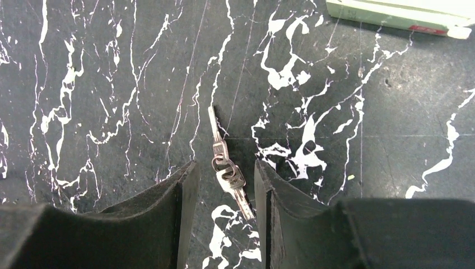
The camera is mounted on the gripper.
Query: Determine how far the end effector tips are from the key at (215, 134).
A: 5.9 centimeters
B: 2.7 centimeters
Result: B
Query: Distance of the pale green box at (403, 14) from the lens?
A: 9.1 centimeters
B: 14.7 centimeters
Result: A
Query: How far do the fingertips need to slide left or right to match up with the pale green box at (403, 14)?
A: right 7.1 centimeters
B: left 7.1 centimeters
Result: A
